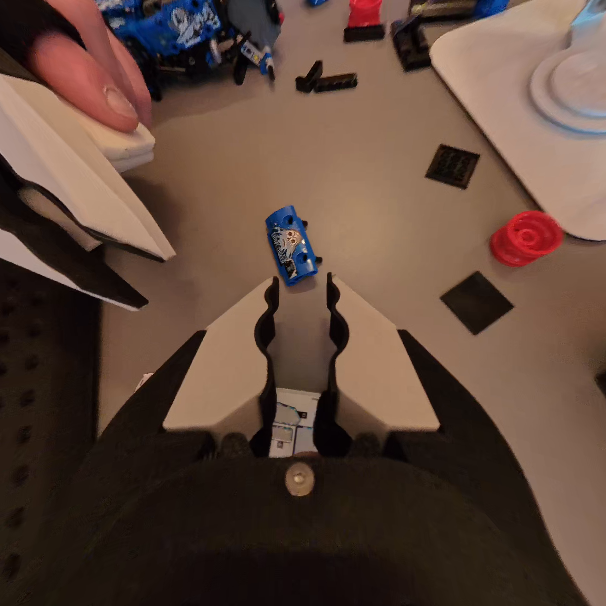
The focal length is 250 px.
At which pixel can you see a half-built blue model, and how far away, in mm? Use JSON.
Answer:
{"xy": [177, 32], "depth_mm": 205}

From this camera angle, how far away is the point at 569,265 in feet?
0.558

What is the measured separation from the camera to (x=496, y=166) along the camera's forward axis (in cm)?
19.6

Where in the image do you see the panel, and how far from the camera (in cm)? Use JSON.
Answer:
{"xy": [292, 246], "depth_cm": 18.0}

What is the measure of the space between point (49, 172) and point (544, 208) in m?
0.271

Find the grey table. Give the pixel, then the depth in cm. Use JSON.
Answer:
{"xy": [360, 203], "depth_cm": 20.0}

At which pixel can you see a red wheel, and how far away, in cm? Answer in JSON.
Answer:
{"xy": [524, 237], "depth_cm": 16.9}

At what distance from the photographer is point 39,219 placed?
0.354ft

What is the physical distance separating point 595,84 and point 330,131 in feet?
0.653

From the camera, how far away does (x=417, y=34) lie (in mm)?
230

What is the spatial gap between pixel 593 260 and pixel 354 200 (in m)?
0.165

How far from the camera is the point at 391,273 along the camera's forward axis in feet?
0.597

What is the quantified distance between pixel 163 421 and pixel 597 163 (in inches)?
12.01

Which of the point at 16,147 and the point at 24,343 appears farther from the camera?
the point at 24,343

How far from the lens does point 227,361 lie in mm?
80

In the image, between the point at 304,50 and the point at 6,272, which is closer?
the point at 6,272

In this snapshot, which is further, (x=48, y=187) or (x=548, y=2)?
(x=548, y=2)

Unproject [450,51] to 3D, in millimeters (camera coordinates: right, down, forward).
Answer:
(131, -224, 226)

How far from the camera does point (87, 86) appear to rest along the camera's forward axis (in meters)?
0.095

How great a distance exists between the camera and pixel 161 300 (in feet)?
0.637

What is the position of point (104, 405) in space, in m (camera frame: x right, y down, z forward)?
(-0.138, 0.071, 0.176)
